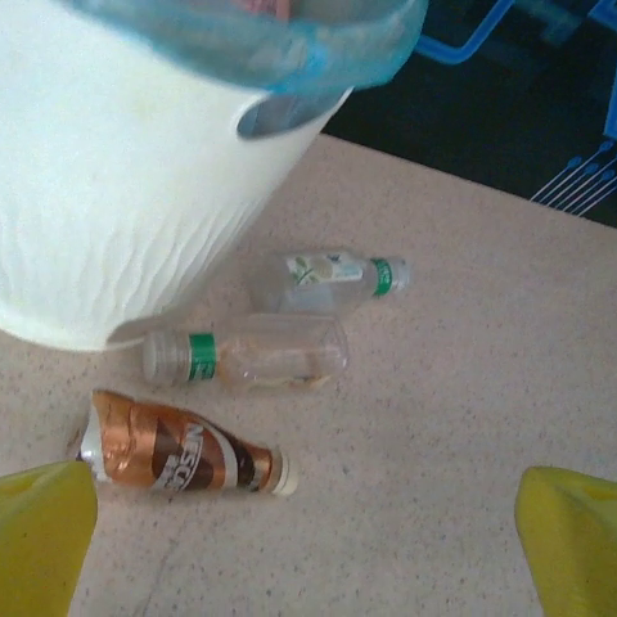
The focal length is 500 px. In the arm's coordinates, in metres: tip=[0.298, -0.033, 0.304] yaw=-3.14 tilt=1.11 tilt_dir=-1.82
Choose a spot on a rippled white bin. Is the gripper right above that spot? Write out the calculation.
Rippled white bin: at (80, 169)
Where the gripper would land: (103, 585)
Offset right in the picture ≈ -0.065 m
Offset up in the picture ≈ 0.133 m
Picture right, in the arm's axes = (cos(yaw), sin(yaw)) = (cos(-3.14), sin(-3.14)) = (-1.000, -0.002)
Picture up, in the arm's axes = (-sin(yaw), cos(yaw)) = (0.002, -1.000)
Move = offset right * picture right + offset up * picture up = -0.065 * (-1.000, -0.002) + 0.133 * (0.002, -1.000) = (0.065, -0.133) m
Target = tip + move = (0.298, -0.033) + (0.065, -0.133) = (0.363, -0.166) m
Distance to move = sqrt(0.065^2 + (-0.133)^2) = 0.148 m
Lined up (within 0.02 m)? 0.148 >= 0.02, so no
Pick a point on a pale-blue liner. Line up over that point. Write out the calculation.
Pale-blue liner: at (273, 53)
Where the gripper would land: (103, 585)
Offset right in the picture ≈ -0.014 m (measured parallel to the ground, though from here the point appears right of the landing spot)
Offset up in the picture ≈ 0.131 m
Picture right, in the arm's axes = (cos(yaw), sin(yaw)) = (cos(-3.14), sin(-3.14)) = (-1.000, -0.002)
Picture up, in the arm's axes = (-sin(yaw), cos(yaw)) = (0.002, -1.000)
Move = offset right * picture right + offset up * picture up = -0.014 * (-1.000, -0.002) + 0.131 * (0.002, -1.000) = (0.014, -0.131) m
Target = tip + move = (0.298, -0.033) + (0.014, -0.131) = (0.312, -0.164) m
Distance to move = sqrt(0.014^2 + (-0.131)^2) = 0.132 m
Lined up before the move (within 0.02 m)? 0.132 >= 0.02, so no
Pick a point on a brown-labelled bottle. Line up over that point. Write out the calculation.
Brown-labelled bottle: at (188, 460)
Where the gripper would land: (103, 585)
Offset right in the picture ≈ 0.031 m
Offset up in the picture ≈ 0.070 m
Picture right, in the arm's axes = (cos(yaw), sin(yaw)) = (cos(-3.14), sin(-3.14)) = (-1.000, -0.002)
Picture up, in the arm's axes = (-sin(yaw), cos(yaw)) = (0.002, -1.000)
Move = offset right * picture right + offset up * picture up = 0.031 * (-1.000, -0.002) + 0.070 * (0.002, -1.000) = (-0.031, -0.070) m
Target = tip + move = (0.298, -0.033) + (-0.031, -0.070) = (0.267, -0.103) m
Distance to move = sqrt((-0.031)^2 + (-0.070)^2) = 0.077 m
Lined up before the move (within 0.02 m)? 0.077 >= 0.02, so no
